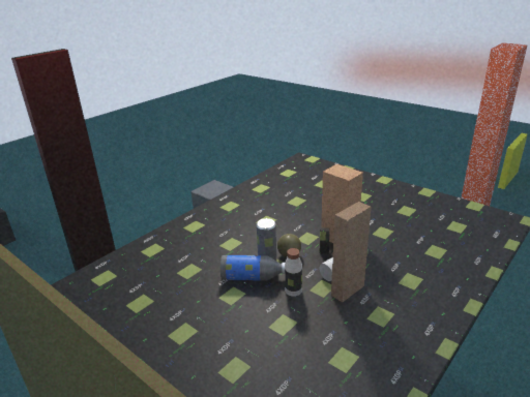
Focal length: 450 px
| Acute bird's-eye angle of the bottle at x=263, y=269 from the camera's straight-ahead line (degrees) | 85 |
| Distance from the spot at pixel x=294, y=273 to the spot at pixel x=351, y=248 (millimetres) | 157 |
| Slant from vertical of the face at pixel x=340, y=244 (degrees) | 0 |
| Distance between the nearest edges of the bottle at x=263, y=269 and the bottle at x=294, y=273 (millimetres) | 17 |
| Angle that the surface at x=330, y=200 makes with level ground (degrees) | 90 |
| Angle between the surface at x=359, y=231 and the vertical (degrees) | 0 |
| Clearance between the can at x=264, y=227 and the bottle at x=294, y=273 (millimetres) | 89 |
